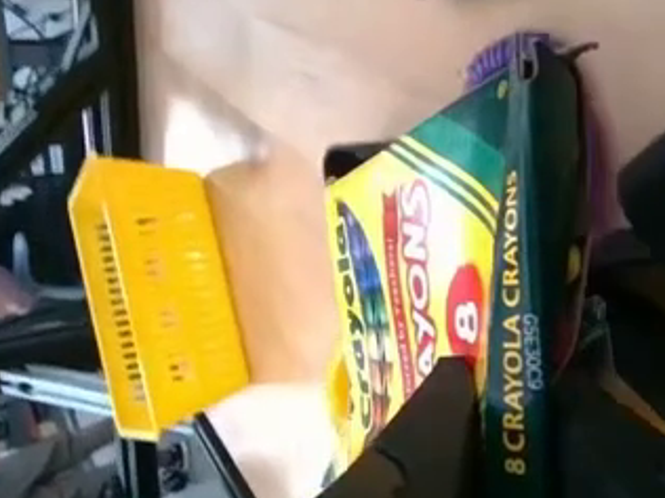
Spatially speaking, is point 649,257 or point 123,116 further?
point 123,116

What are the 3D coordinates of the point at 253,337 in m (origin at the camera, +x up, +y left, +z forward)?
(-0.048, 0.041, 0.384)

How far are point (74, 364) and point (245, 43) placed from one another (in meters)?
0.338

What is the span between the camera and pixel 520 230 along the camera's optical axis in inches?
3.51

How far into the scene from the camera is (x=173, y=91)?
0.435 metres

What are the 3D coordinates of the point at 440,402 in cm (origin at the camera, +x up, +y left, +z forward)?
(-2.0, -1.4, 8.6)

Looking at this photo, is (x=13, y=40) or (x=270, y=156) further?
(x=13, y=40)

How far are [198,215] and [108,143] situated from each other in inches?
5.90

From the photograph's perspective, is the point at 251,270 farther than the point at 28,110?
No

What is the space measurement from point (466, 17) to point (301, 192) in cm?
12.8

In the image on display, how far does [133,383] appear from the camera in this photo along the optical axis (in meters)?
0.451

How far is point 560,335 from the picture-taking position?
0.282 ft

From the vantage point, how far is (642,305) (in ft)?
0.445

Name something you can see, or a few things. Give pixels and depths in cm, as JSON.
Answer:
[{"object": "crayon box", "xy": [499, 299], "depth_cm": 8.7}]

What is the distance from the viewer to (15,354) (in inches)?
21.81

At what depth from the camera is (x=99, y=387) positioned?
21.25 inches

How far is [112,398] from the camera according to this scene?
1.477ft

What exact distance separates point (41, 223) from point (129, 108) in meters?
1.731
